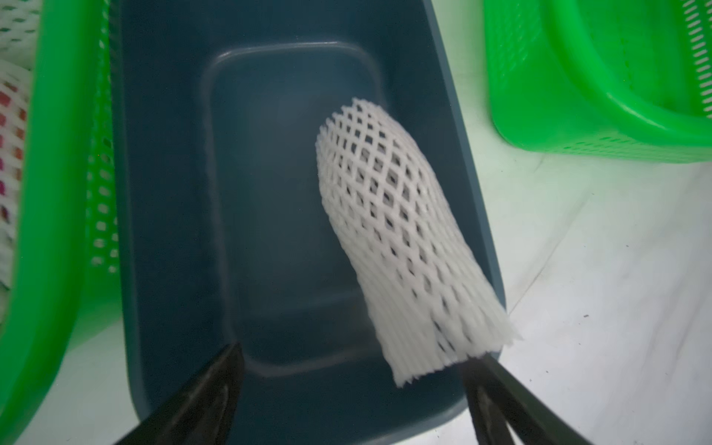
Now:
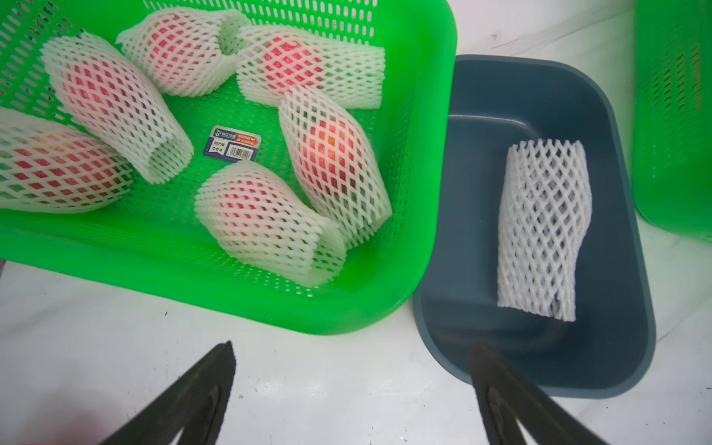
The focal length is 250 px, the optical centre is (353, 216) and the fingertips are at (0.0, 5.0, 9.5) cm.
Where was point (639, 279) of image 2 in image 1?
[482, 239]
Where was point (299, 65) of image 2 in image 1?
out of view
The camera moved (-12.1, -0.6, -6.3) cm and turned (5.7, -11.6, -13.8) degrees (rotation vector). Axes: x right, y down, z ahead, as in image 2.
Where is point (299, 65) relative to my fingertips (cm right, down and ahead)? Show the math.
In image 1: out of view, so can't triangulate
Depth ≈ 21.6 cm
Right of the camera ≈ -4.6 cm
Down from the camera ≈ -12.2 cm
Offset = (right, down, depth) - fingertips = (-4.6, -12.2, 21.6) - (0.0, 5.0, 9.5) = (-4.6, -17.2, 12.1) cm
Between the fingers? no
